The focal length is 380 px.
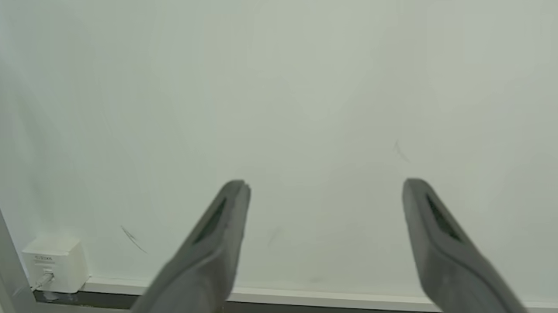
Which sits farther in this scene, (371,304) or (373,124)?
(371,304)

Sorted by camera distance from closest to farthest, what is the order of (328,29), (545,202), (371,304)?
(328,29) < (545,202) < (371,304)

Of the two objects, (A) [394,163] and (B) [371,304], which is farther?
(B) [371,304]

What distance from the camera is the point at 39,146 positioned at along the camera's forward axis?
592 millimetres

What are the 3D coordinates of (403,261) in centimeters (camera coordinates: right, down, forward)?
(20.5, 17.3, 61.8)

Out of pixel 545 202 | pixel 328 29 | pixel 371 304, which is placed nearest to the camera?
pixel 328 29

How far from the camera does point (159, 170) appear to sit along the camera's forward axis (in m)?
0.59

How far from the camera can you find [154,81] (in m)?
0.53

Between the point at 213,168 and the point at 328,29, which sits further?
the point at 213,168

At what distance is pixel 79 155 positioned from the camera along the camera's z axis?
0.59m

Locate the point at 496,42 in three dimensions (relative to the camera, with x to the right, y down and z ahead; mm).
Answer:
(278, -147, 455)

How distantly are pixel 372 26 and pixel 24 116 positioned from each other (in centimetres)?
51.0

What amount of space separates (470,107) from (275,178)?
29.5 cm

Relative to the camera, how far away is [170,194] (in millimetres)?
606

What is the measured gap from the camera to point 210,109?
538 millimetres

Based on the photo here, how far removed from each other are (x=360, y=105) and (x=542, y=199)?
1.058ft

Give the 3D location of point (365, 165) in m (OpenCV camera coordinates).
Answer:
(0.127, 0.013, 0.550)

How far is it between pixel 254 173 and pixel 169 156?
127 mm

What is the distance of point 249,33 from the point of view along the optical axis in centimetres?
48.6

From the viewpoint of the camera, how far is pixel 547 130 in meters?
0.50

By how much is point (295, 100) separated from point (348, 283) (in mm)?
335

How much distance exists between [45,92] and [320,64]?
389 millimetres

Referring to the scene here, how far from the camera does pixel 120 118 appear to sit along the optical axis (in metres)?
0.56
